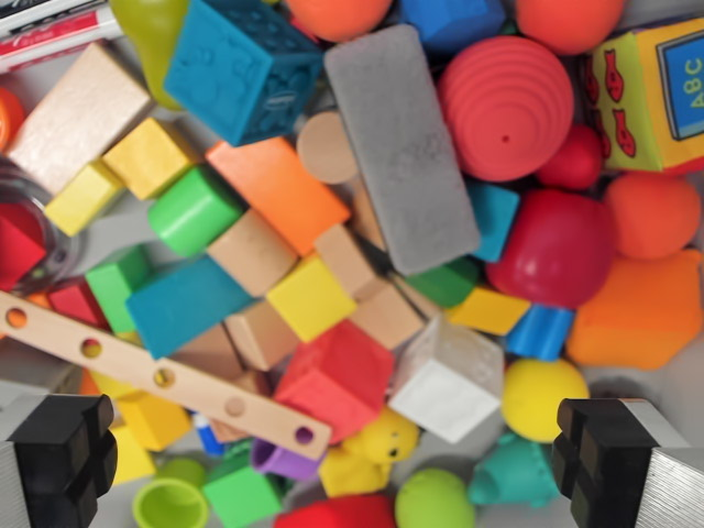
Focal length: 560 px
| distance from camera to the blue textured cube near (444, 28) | 295 millimeters |
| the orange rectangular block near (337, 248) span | 52 millimeters |
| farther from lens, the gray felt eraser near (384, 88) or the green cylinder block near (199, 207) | the green cylinder block |
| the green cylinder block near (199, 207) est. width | 54 millimeters |
